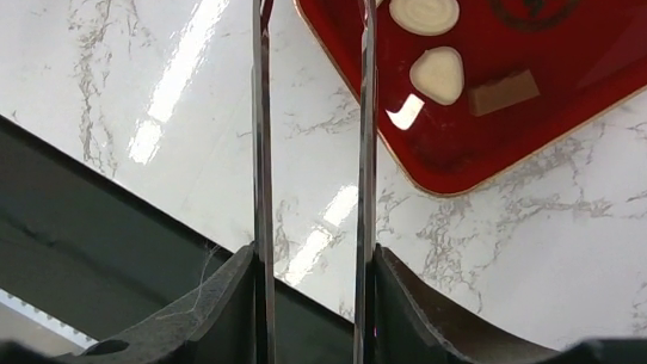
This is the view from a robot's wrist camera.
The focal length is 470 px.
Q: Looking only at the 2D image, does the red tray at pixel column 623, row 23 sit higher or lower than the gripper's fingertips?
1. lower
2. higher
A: 2
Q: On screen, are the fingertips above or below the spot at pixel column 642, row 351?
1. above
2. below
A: 1
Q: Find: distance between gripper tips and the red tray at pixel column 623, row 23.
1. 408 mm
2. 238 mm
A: 2
